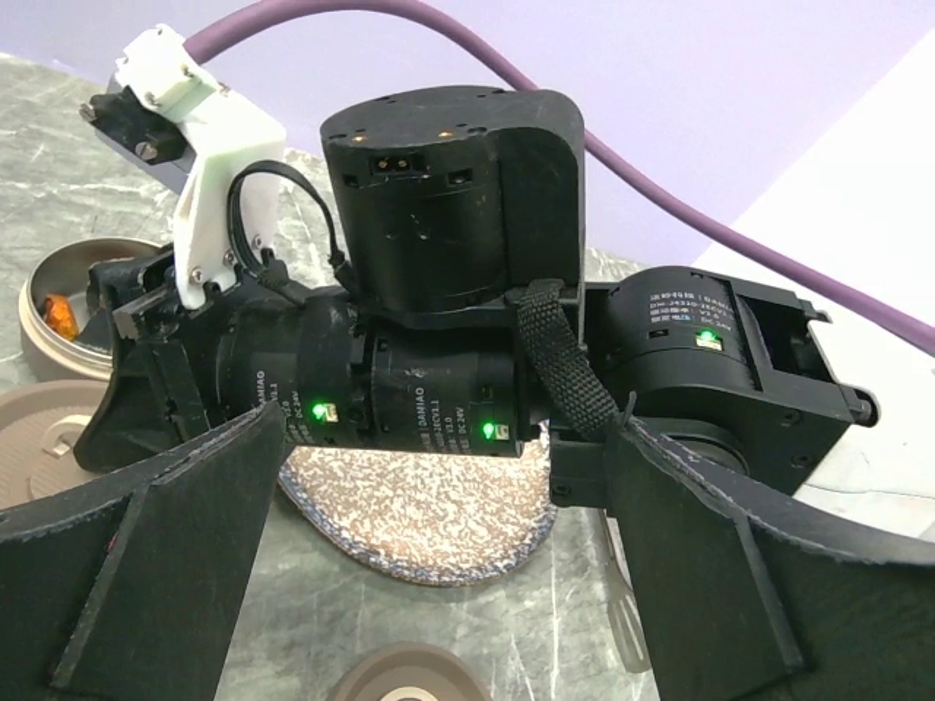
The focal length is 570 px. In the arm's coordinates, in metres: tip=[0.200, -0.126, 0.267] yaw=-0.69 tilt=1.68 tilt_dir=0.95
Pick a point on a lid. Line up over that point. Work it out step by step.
Lid: pixel (406, 671)
Going straight down, the gripper lands at: (207, 688)
Offset right in the image ≈ 0.109 m
Offset up in the image ≈ 0.024 m
Image right, in the arm's axes = (cos(yaw), sin(yaw)) = (cos(-0.69), sin(-0.69)) = (0.771, -0.637)
Image up, in the arm's axes = (-sin(yaw), cos(yaw)) = (0.637, 0.771)
Move = offset right · image right + offset up · image up = 0.109 · (0.771, -0.637) + 0.024 · (0.637, 0.771) = (0.099, -0.051) m
Goal = tip + move = (0.200, -0.126) + (0.099, -0.051) = (0.299, -0.177) m
Length of the move = √(0.099² + (-0.051)²) = 0.111 m
Lined up before moving (within 0.02 m)? 0.111 ≥ 0.02, so no
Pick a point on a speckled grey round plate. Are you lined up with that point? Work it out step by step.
Speckled grey round plate: pixel (427, 519)
Going straight down, the gripper lands at: (207, 688)
Offset right in the image ≈ 0.116 m
Offset up in the image ≈ 0.131 m
Image right, in the arm's axes = (cos(yaw), sin(yaw)) = (cos(-0.69), sin(-0.69)) = (0.771, -0.637)
Image up, in the arm's axes = (-sin(yaw), cos(yaw)) = (0.637, 0.771)
Move = offset right · image right + offset up · image up = 0.116 · (0.771, -0.637) + 0.131 · (0.637, 0.771) = (0.173, 0.027) m
Goal = tip + move = (0.200, -0.126) + (0.173, 0.027) = (0.373, -0.099) m
Length of the move = √(0.173² + 0.027²) = 0.175 m
Lined up (within 0.02 m)? 0.175 ≥ 0.02, so no
